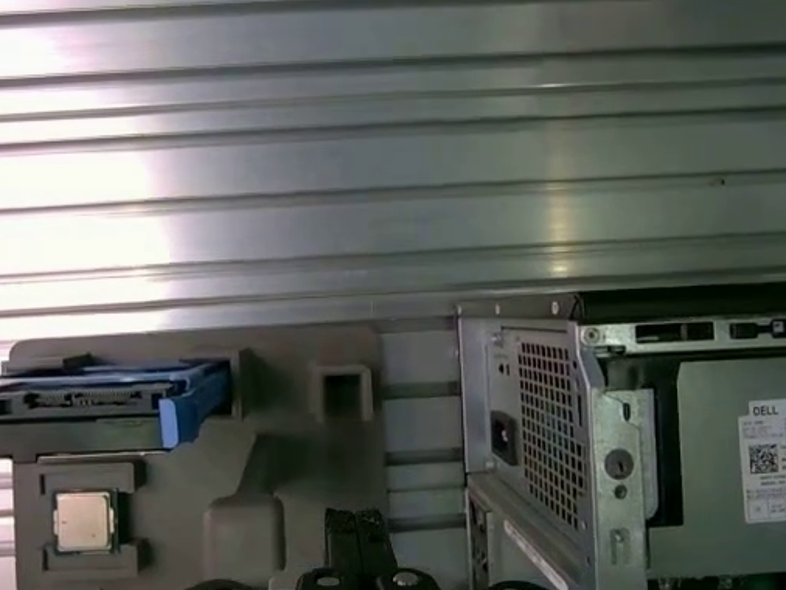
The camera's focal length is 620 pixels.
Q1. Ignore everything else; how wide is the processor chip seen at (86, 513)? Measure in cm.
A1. Probably around 3.4 cm.

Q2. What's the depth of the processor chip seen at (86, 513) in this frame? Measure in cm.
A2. 34.3 cm, roughly.

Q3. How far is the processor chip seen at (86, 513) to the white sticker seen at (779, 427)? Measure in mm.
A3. Looks like 328 mm.

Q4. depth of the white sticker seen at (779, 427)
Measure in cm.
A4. It's about 21.2 cm away.

